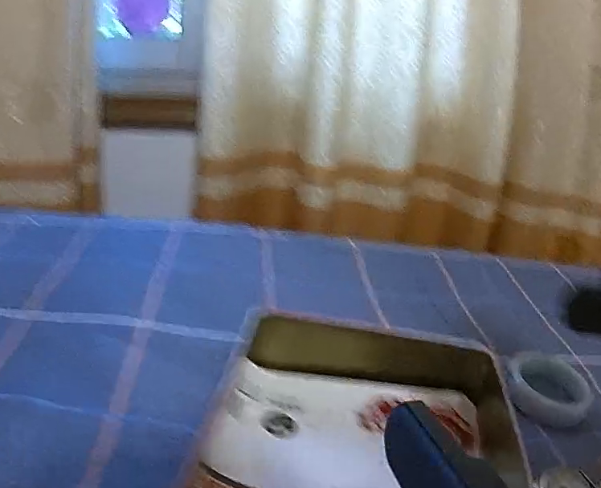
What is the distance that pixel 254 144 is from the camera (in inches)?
32.36

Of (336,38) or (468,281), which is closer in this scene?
(468,281)

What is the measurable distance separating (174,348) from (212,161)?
0.52 metres

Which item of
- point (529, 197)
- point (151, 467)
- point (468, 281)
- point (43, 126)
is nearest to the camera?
point (151, 467)

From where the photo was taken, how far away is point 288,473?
230mm

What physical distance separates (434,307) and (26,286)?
1.126ft

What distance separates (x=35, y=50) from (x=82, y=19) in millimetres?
99

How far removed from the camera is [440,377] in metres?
0.29

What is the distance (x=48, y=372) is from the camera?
263mm

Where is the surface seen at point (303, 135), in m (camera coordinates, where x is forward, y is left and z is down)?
(0.788, -0.008, -0.175)

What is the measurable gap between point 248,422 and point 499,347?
0.23 m

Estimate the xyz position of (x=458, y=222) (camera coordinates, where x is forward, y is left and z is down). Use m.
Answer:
(0.917, -0.306, -0.041)

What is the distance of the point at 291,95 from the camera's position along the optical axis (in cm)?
80.2

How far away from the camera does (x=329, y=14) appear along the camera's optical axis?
0.70 m

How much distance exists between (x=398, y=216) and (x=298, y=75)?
0.29 meters

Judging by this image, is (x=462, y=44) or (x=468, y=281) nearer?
(x=468, y=281)

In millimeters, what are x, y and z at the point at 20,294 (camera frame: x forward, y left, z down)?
(336, 214, 39)

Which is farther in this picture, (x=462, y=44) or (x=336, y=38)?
(x=462, y=44)

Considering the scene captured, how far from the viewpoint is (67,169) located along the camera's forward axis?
70.9 cm

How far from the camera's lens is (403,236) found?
36.55 inches

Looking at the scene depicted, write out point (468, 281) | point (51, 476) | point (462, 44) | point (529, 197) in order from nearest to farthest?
point (51, 476), point (468, 281), point (462, 44), point (529, 197)

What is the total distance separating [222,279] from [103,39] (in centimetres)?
68.4

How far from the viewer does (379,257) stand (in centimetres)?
49.6
